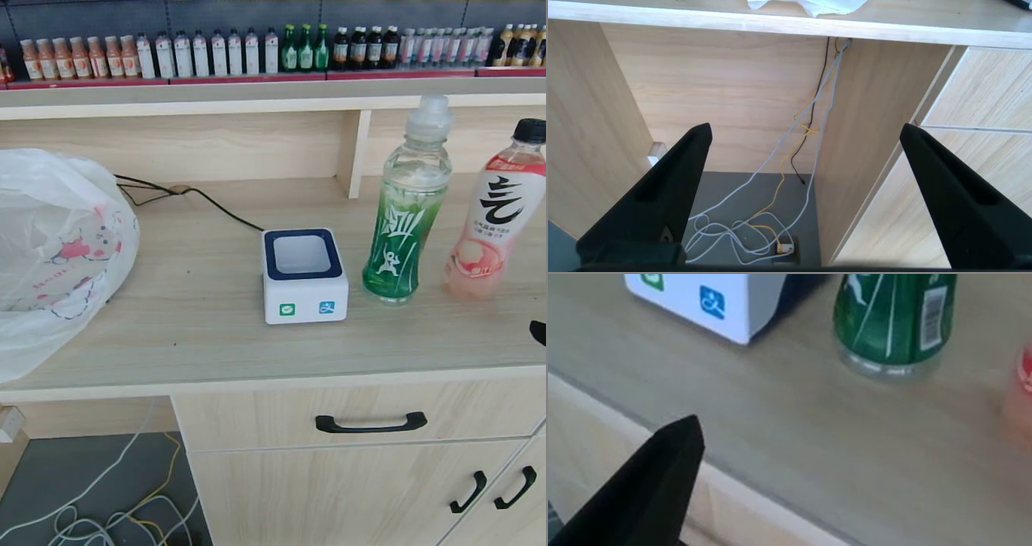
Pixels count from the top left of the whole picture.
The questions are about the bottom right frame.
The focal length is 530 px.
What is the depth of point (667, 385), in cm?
30.2
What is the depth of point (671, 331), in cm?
32.5
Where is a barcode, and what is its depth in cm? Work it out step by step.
Location: (931, 316)
Edge pixels: (927, 349), (936, 287)
Size in the image = sqrt((936 - 927)^2 + (349 - 287)^2) = 63 px
True size ≈ 3.5 cm
Distance = focal length * true size / size in the image = 530 * 3.5 / 63 = 29.4 cm
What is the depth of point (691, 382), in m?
0.305
